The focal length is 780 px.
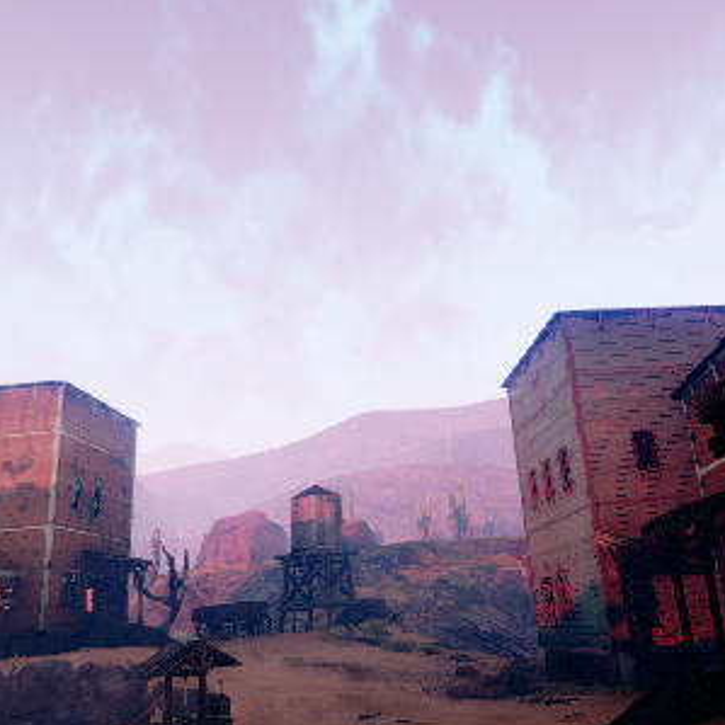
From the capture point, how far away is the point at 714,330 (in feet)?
80.5

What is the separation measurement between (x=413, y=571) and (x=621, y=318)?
104 ft

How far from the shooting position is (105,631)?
35700 mm

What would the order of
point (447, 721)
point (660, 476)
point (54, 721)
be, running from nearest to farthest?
point (447, 721)
point (660, 476)
point (54, 721)

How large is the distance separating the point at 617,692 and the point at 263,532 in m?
53.7

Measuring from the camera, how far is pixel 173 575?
138ft

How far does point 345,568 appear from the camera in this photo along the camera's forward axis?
39.4 metres

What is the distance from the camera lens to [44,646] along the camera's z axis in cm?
3339

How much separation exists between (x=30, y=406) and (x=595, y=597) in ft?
83.8

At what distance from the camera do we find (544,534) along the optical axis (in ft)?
91.1

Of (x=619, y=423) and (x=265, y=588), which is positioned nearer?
(x=619, y=423)

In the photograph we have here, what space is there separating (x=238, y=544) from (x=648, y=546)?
54514mm

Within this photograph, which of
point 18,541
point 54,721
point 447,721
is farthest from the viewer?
point 18,541

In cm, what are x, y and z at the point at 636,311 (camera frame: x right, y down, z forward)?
(919, -172, 2463)

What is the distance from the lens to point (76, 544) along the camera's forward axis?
36.3 m

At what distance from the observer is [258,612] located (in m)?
38.5

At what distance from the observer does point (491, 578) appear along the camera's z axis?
165ft

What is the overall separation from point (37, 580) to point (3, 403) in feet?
25.9

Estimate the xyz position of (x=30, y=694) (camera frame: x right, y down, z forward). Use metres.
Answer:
(-10.01, 10.20, 26.22)

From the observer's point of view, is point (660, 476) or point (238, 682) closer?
point (660, 476)

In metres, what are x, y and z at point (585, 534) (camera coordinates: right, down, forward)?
(6.96, 5.21, 23.29)

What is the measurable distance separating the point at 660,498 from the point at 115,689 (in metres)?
17.7

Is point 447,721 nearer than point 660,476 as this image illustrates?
Yes
